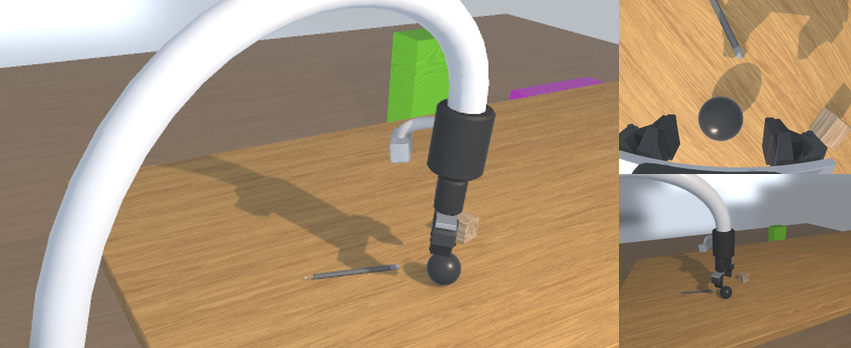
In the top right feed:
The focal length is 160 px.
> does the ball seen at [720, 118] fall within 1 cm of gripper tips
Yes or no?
no
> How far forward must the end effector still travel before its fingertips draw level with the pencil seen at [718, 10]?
61 mm
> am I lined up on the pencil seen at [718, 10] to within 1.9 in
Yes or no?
no
